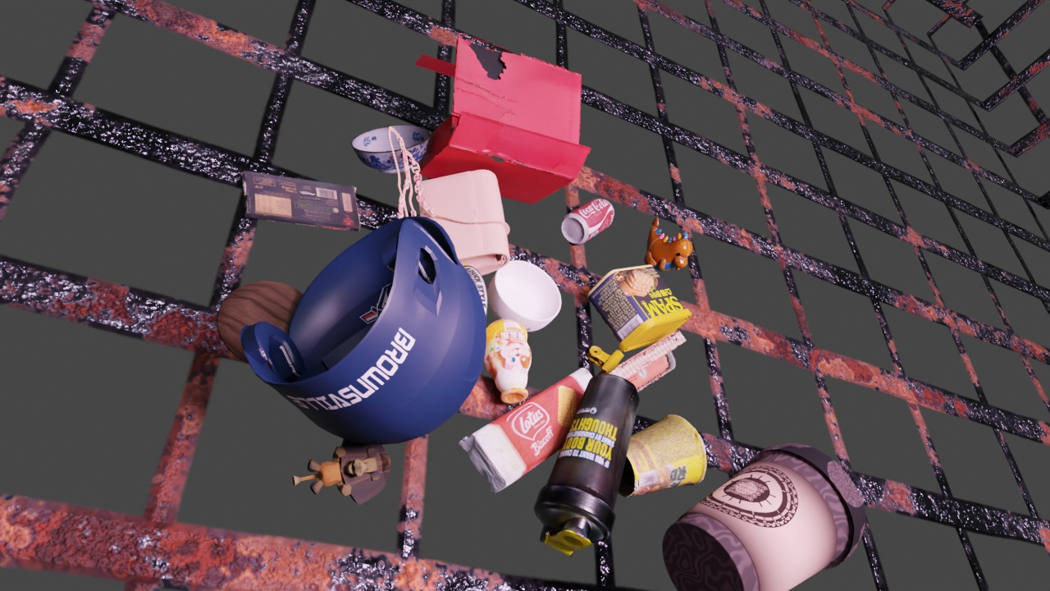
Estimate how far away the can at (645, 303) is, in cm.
115.8
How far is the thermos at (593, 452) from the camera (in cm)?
92.0
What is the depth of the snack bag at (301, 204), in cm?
100.5
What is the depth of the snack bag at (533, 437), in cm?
97.5
